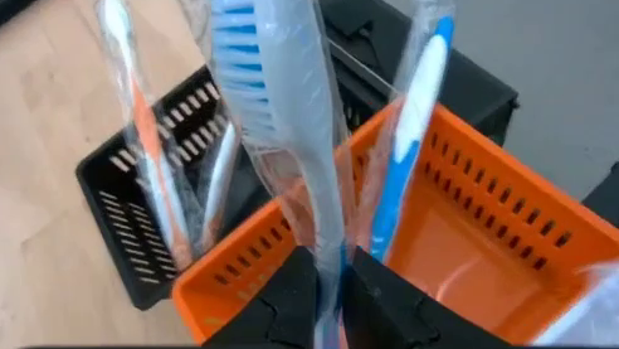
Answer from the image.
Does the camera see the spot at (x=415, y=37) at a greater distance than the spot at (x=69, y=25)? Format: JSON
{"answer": false}
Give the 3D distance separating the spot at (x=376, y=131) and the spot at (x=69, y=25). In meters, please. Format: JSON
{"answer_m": 0.386}
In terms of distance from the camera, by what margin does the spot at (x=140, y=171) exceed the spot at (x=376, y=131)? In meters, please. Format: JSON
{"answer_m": 0.039}
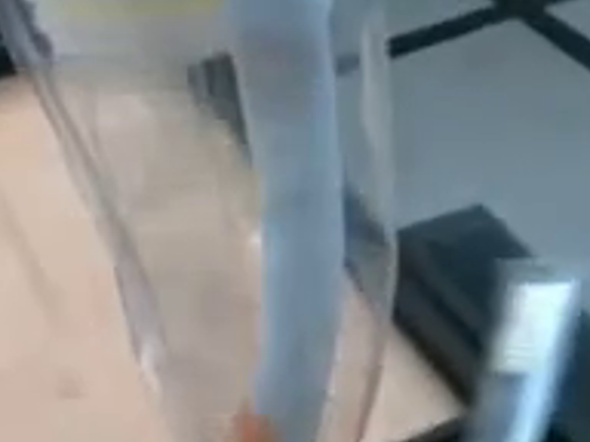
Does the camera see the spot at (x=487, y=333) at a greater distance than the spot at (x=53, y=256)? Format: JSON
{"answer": false}
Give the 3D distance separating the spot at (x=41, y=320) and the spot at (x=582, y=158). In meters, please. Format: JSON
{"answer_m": 1.571}
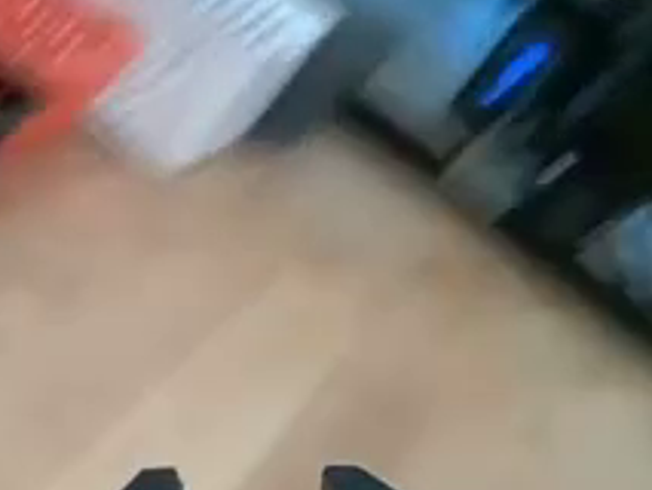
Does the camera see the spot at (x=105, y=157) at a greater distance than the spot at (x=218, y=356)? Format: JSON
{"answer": true}
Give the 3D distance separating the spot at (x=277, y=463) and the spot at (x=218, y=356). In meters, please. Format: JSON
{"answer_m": 0.056}
